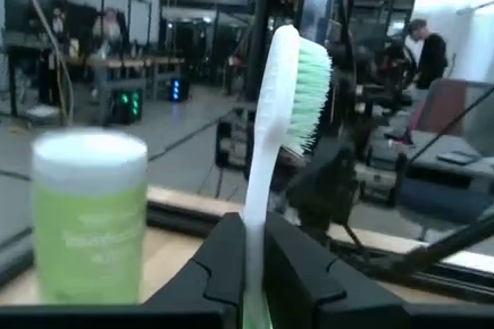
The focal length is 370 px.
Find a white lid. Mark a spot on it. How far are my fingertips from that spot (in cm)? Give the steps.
Where the fingertips would meet: pixel (248, 225), depth: about 11.0 cm
White lid: pixel (90, 161), depth: about 31.2 cm
Forward = object depth - fingertip depth = 31.2 - 11.0 = 20.2 cm
Right of the fingertips: about -11.6 cm
Down from the fingertips: about -1.9 cm
Distance = sqrt(forward^2 + right^2 + down^2) = sqrt(20.2^2 + (-11.6)^2 + (-1.9)^2) = 23.4 cm
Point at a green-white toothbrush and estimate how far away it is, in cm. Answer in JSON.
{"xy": [284, 78], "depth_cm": 10.6}
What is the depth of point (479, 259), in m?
0.640
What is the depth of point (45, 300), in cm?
35.6
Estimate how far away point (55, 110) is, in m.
4.576
